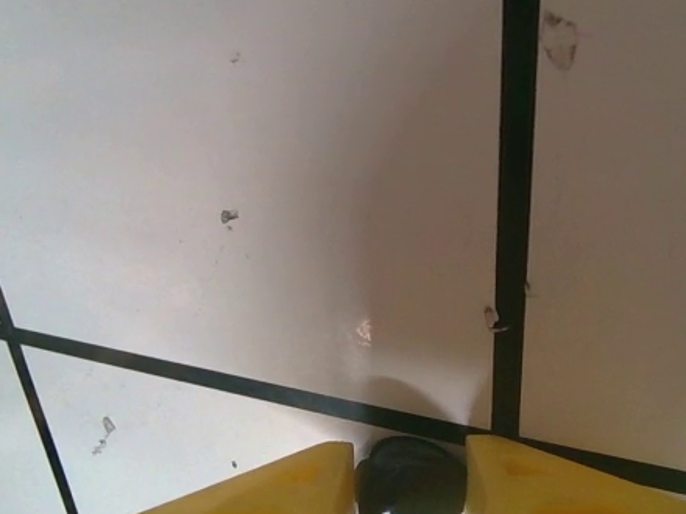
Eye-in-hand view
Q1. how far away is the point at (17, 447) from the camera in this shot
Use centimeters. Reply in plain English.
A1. The distance between the lens and the point at (17, 447) is 14.8 cm.

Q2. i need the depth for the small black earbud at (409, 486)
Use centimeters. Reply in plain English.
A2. Relative to the camera, the small black earbud at (409, 486) sits at a depth of 8.7 cm.

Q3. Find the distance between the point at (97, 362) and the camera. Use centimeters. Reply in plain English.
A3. The camera sees the point at (97, 362) at a depth of 12.1 cm.

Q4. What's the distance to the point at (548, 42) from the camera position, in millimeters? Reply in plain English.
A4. The camera is separated from the point at (548, 42) by 63 mm.

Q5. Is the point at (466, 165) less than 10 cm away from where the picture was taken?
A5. yep

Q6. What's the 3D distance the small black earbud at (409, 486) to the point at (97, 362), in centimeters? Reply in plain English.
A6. The estimated distance from the point at (97, 362) to the small black earbud at (409, 486) is 6.6 cm.

